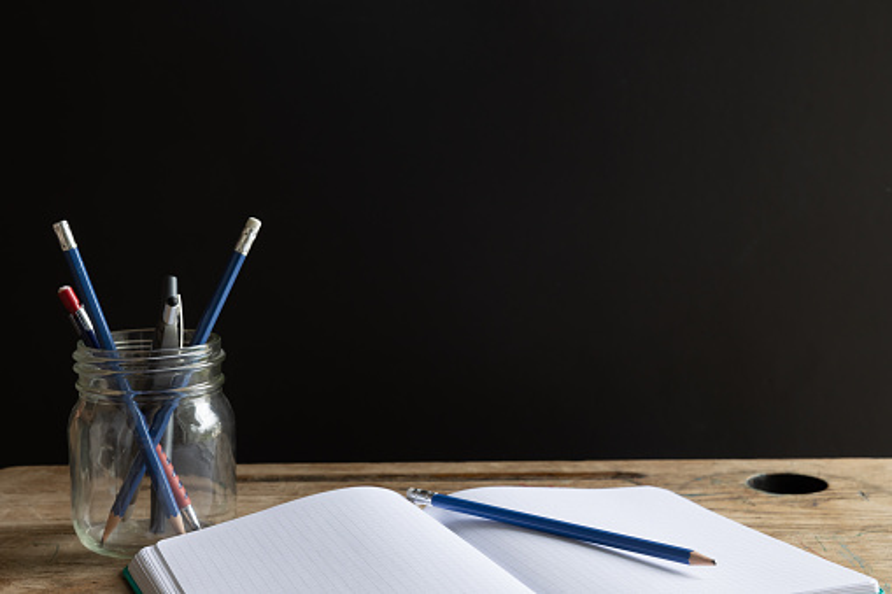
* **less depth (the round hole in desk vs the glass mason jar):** the glass mason jar
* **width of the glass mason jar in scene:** 8.8 centimetres
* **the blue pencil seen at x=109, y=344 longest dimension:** 17.2 centimetres
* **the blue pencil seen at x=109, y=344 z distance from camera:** 76.4 centimetres
